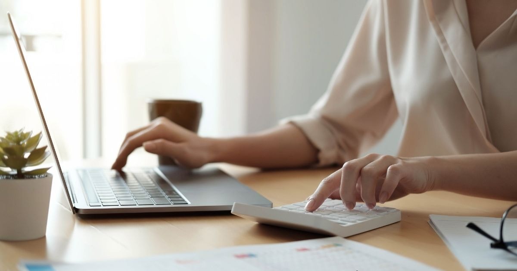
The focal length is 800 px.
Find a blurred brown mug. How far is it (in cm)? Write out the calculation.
Position in the image: (176, 116)
Endpoints: (162, 165), (181, 100)
Span in the image = √((181 - 162)² + (165 - 100)²) = 68 px
Physical span ≈ 9.8 cm
Distance = focal length · physical span / span in the image = 800 · 9.8 / 68 = 115.3 cm
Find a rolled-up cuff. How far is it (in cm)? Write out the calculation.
Position in the image: (317, 137)
Endpoints: (298, 115), (337, 162)
Span in the image = √((337 - 298)² + (162 - 115)²) = 61 px
Physical span ≈ 9.1 cm
Distance = focal length · physical span / span in the image = 800 · 9.1 / 61 = 119.3 cm
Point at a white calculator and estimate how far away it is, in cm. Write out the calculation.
Position in the image: (321, 217)
Endpoints: (232, 213), (399, 221)
Span in the image = √((399 - 232)² + (221 - 213)²) = 167 px
Physical span ≈ 16.0 cm
Distance = focal length · physical span / span in the image = 800 · 16.0 / 167 = 76.6 cm
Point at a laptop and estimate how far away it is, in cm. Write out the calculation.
Position in the image: (144, 182)
Endpoints: (51, 149), (272, 205)
Span in the image = √((272 - 51)² + (205 - 149)²) = 228 px
Physical span ≈ 25.7 cm
Distance = focal length · physical span / span in the image = 800 · 25.7 / 228 = 90.2 cm
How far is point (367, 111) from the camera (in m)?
1.23
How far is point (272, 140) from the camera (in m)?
1.17
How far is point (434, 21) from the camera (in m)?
1.06
